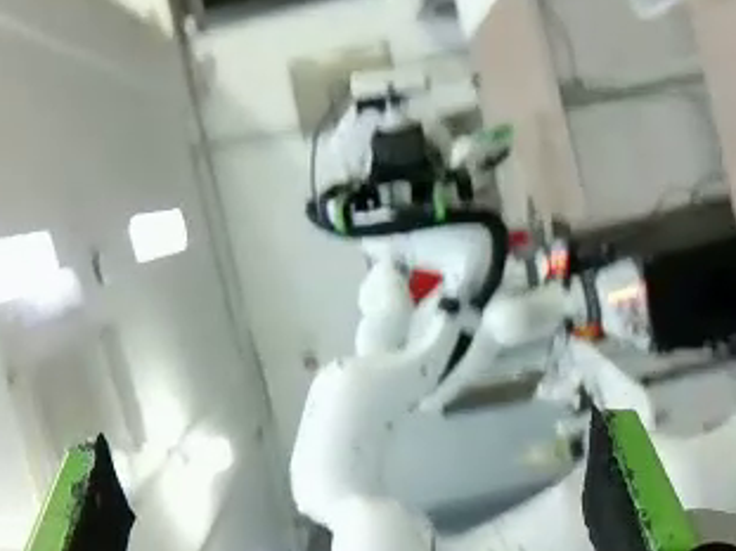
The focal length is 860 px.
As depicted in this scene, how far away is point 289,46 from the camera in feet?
17.020

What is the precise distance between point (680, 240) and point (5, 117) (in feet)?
7.586

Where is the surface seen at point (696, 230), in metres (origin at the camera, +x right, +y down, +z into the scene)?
(0.844, -0.109, 2.096)

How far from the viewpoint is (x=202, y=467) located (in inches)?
156.20

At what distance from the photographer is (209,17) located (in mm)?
5156

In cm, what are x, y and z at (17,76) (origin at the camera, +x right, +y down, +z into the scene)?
(-135.0, -76.3, 307.1)

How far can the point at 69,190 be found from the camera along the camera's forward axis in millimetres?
3283

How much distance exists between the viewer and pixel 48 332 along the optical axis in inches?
113.47

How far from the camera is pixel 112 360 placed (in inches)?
130.98

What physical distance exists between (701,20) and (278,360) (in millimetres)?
4774

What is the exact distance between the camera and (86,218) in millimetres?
3374

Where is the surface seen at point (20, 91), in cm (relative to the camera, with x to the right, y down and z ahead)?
(-133.3, -70.4, 306.5)

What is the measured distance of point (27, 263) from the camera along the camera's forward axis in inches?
112.50

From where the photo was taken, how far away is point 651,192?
112.23 inches
